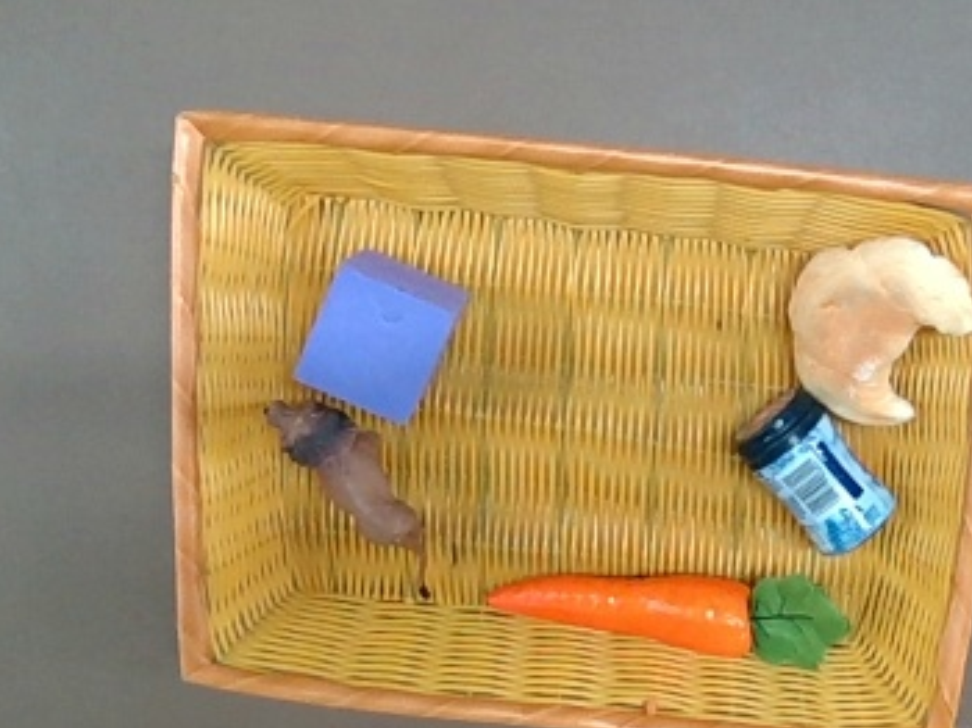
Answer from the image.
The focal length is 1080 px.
**If your backpack had only a little room left, which would be harder to squeeze in: the yellow basket at pixel <623, 340> or the purple cube at pixel <390, 315>?**
the yellow basket

**In a mirror-image copy of this picture, where would the orange toy carrot at pixel <698, 612> be relative to the purple cube at pixel <390, 315>: right or left?**
left

**Is it false that the yellow basket at pixel <623, 340> is smaller than the purple cube at pixel <390, 315> in real life?**
yes

**Which direction should a lid resting on the orange toy carrot at pixel <698, 612> be shifted in the image to cover the purple cube at pixel <390, 315> instead, left or right?**
left

